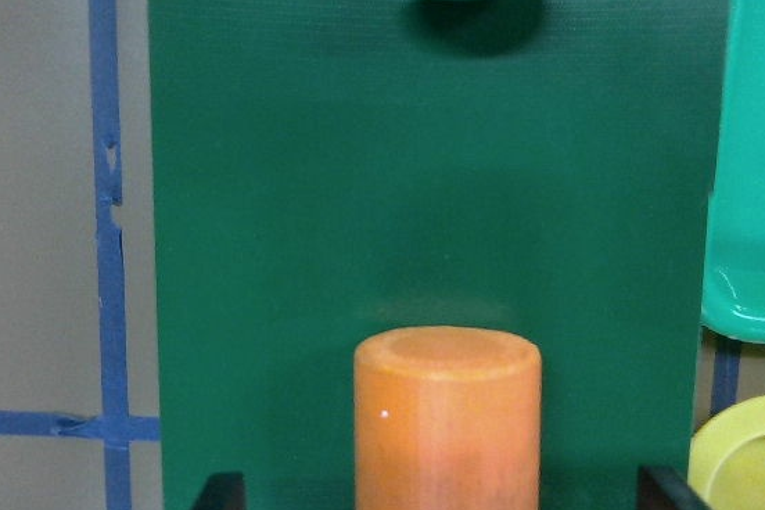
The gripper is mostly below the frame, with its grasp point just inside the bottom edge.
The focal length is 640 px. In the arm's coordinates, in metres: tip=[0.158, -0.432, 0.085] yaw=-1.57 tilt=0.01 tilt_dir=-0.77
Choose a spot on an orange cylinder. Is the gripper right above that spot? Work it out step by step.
Orange cylinder: at (449, 446)
Spot straight below the gripper: (438, 488)
Error right in the picture ≈ 0.001 m
Error up in the picture ≈ 0.018 m
Picture right, in the arm's axes = (cos(yaw), sin(yaw)) = (cos(-1.57), sin(-1.57)) = (0.001, -1.000)
Picture up, in the arm's axes = (-sin(yaw), cos(yaw)) = (1.000, 0.001)
Move = error right * picture right + error up * picture up = 0.001 * (0.001, -1.000) + 0.018 * (1.000, 0.001) = (0.018, -0.001) m
New position = tip + move = (0.158, -0.432) + (0.018, -0.001) = (0.176, -0.433) m
Length of the move = sqrt(0.018^2 + (-0.001)^2) = 0.018 m
Lined up (within 0.02 m)? 0.018 < 0.02, so yes
